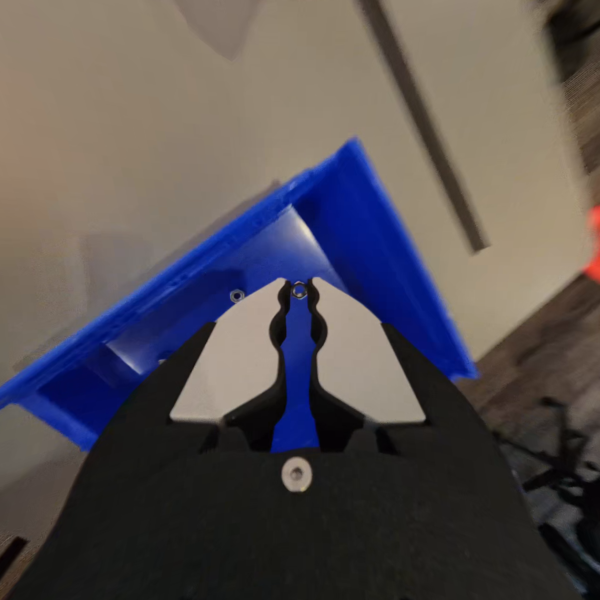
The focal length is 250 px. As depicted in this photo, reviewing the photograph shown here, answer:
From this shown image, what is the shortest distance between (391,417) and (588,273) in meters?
2.029

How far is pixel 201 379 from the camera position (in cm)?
7.3

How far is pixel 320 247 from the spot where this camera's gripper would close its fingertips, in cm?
13.1

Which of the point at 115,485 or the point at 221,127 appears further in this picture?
the point at 221,127

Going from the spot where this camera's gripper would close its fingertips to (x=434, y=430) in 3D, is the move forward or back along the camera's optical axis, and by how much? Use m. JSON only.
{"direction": "back", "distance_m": 0.083}

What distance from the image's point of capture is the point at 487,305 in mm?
337

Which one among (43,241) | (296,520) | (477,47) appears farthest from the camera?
(477,47)

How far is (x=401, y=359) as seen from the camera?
0.261 ft

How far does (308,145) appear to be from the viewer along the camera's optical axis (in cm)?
24.2

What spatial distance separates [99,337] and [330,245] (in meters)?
0.208

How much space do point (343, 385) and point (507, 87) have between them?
1.295ft

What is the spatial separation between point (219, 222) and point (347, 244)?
0.124m

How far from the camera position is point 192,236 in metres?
0.235

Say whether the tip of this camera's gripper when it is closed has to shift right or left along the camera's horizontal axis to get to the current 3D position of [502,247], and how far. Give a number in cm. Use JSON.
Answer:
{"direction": "right", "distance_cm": 26.0}

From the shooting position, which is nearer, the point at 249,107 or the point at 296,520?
the point at 296,520

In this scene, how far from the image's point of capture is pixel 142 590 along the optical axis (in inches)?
1.44

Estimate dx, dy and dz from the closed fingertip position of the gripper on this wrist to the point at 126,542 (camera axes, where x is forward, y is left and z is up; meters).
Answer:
(-0.103, 0.028, -0.049)

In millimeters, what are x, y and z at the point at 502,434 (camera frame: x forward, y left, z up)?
(1494, -1201, -800)

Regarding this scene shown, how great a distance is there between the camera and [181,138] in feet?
0.710

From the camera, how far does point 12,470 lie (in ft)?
0.792

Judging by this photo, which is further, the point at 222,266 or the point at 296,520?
the point at 222,266

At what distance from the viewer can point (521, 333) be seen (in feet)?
4.496

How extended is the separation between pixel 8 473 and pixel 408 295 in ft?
1.346

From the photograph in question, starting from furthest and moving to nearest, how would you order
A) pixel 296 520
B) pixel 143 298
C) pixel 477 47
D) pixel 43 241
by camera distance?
pixel 477 47, pixel 43 241, pixel 143 298, pixel 296 520

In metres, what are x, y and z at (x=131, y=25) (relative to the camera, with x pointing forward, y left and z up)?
(0.193, 0.129, 0.211)

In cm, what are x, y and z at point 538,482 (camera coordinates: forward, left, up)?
(146.9, -139.5, -106.4)

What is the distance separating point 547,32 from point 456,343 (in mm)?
1611
